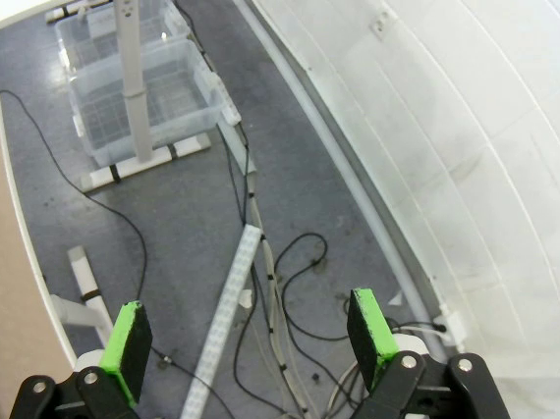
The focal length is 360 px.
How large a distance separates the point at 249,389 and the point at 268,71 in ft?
4.259

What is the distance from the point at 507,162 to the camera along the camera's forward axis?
0.821 m

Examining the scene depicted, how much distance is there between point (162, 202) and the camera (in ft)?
4.017

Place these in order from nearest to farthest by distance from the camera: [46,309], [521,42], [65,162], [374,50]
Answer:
[46,309]
[521,42]
[374,50]
[65,162]

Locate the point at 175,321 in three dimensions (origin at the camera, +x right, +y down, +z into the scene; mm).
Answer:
(-343, 369, 1106)

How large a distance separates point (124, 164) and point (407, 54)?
1.018 metres

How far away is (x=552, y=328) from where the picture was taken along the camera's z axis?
0.800 m

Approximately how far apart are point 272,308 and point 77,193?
2.676ft

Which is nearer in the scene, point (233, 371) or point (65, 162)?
point (233, 371)

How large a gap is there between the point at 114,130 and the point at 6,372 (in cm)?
118.5

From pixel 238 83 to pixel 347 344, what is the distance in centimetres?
113.8

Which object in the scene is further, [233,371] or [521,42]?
[233,371]

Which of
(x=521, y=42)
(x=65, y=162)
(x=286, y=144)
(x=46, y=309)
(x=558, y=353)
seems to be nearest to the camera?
(x=46, y=309)

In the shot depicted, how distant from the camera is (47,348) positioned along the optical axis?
255 mm

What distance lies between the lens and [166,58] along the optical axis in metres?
1.342

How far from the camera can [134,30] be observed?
25.38 inches

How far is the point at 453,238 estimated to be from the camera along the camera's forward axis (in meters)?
1.104

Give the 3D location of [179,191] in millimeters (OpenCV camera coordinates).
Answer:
(-361, -64, 1251)

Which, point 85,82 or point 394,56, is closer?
point 394,56

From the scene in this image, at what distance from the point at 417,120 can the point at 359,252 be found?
0.546 m

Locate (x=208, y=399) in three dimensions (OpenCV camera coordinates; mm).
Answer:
(-229, 625, 1044)

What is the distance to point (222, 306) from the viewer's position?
1.147 m

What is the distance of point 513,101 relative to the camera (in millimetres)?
736
